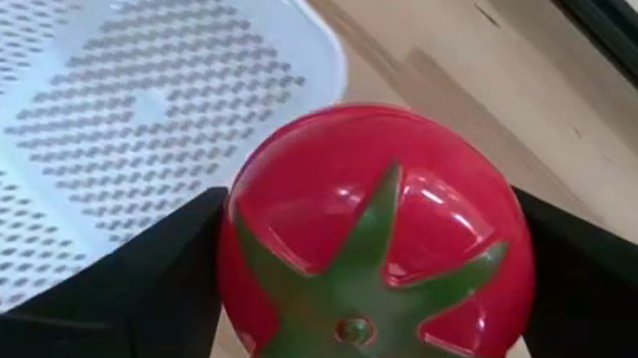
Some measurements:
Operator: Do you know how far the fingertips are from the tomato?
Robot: 3.2 cm
